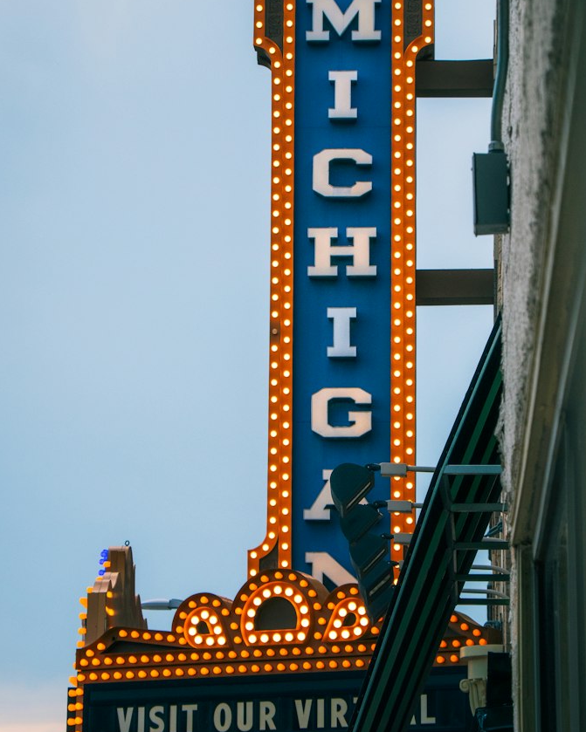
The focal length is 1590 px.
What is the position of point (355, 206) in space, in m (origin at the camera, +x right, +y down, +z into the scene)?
(0.53, -1.36, 13.49)

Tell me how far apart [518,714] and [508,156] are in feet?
4.91

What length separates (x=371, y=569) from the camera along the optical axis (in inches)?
380

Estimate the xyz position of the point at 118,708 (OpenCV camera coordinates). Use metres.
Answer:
(-1.18, 2.32, 10.75)

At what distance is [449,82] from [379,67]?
2.08 ft

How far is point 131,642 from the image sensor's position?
10926 mm

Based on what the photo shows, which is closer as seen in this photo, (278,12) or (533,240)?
(533,240)

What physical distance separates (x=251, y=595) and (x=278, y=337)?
3.07 meters

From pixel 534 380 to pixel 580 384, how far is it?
0.54 metres

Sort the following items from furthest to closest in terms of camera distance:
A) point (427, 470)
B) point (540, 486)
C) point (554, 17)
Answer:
point (427, 470) > point (540, 486) > point (554, 17)

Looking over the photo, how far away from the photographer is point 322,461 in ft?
42.4

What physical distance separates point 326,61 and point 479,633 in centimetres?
579

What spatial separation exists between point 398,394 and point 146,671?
3397 millimetres

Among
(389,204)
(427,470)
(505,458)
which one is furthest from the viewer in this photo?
(389,204)

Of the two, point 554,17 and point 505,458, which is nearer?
point 554,17

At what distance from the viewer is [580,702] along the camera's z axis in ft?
9.88

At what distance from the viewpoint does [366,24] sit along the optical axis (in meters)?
14.0

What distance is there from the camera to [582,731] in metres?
2.97

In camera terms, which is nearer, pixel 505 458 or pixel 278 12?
pixel 505 458

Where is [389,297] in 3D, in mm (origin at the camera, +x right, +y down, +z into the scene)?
(796, -565, 13149)

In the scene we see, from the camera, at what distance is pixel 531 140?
2.58 metres

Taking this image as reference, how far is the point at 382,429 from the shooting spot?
42.2 ft

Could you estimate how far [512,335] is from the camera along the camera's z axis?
3771mm
